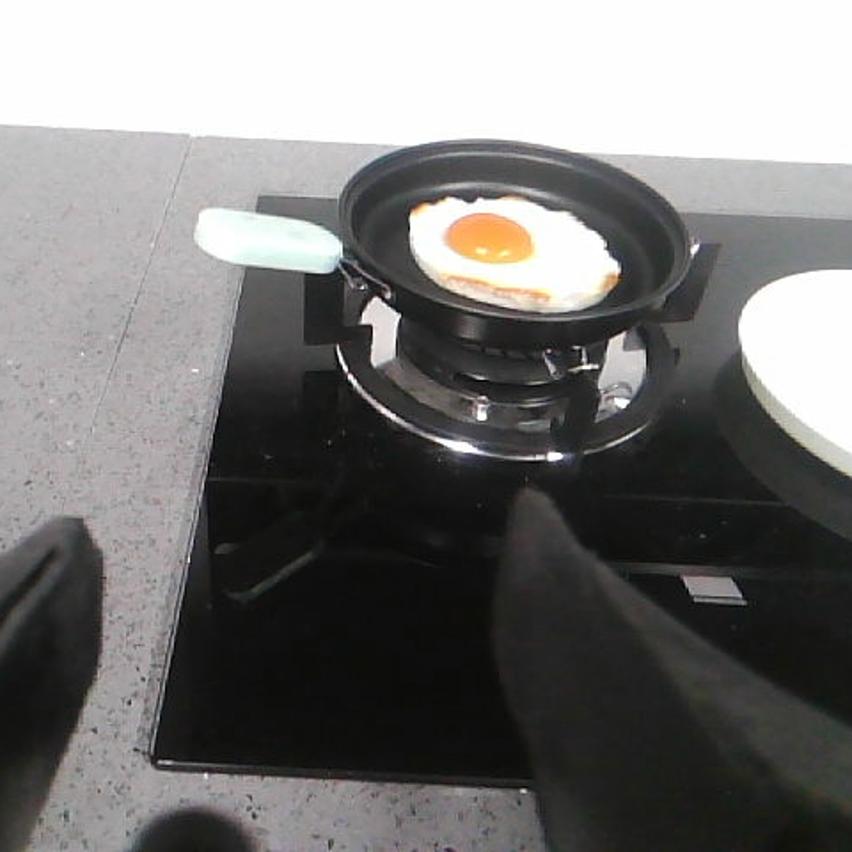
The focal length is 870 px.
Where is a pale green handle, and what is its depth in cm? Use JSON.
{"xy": [245, 238], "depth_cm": 33.7}
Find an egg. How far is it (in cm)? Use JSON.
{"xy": [510, 252], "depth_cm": 41.3}
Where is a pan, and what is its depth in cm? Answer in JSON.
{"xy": [652, 247], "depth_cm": 41.8}
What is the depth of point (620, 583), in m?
0.10
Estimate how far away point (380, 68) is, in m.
0.66
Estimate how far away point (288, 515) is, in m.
0.38
